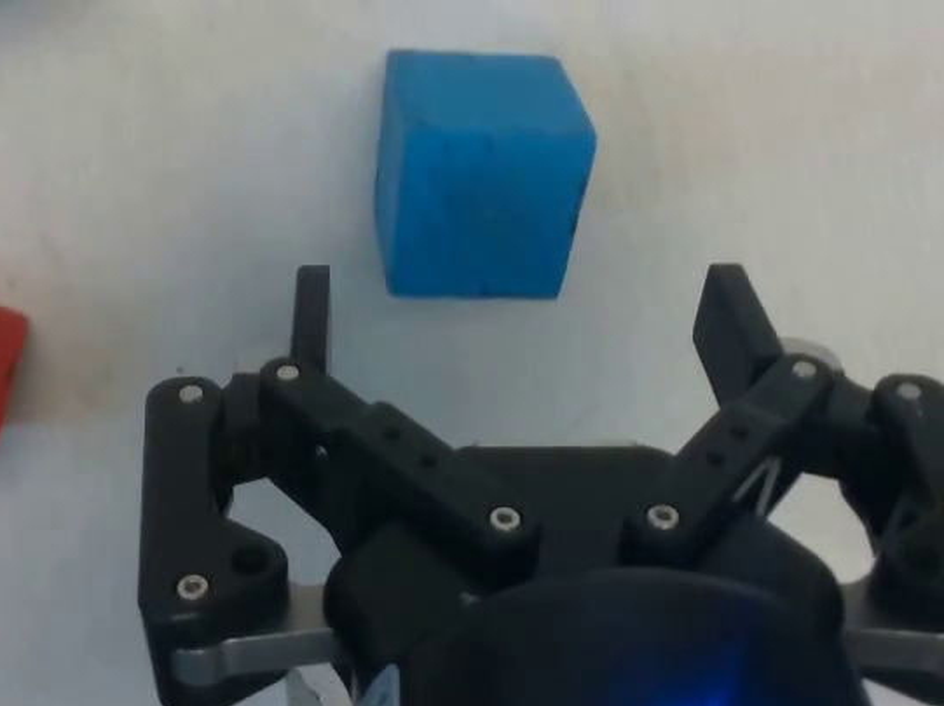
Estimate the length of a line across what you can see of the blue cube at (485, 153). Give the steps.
Real size ≈ 6.5 cm
Opposite edges: (479, 297), (490, 56)
Size in the image = √((490 - 479)² + (297 - 56)²) = 241 px
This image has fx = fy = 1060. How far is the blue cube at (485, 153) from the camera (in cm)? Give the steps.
Depth = focal length × real size / size in the image = 1060 × 6.5 / 241 = 28.6 cm
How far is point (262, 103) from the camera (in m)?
0.302
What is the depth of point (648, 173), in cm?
33.0
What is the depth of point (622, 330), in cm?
36.9
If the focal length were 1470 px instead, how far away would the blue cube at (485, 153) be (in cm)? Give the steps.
Depth = focal length × real size / size in the image = 1470 × 6.5 / 241 = 39.6 cm
